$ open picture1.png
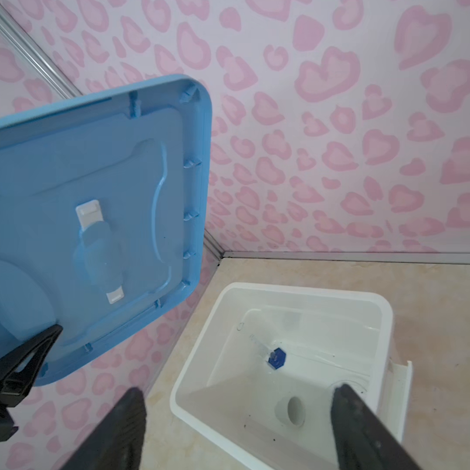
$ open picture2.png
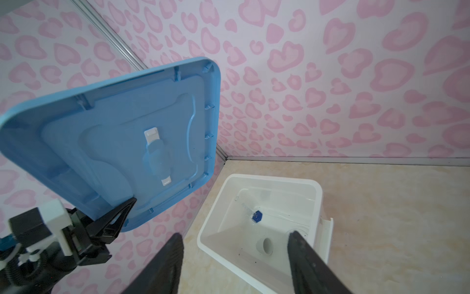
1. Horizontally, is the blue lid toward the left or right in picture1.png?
Left.
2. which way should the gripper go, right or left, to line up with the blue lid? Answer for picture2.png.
Left.
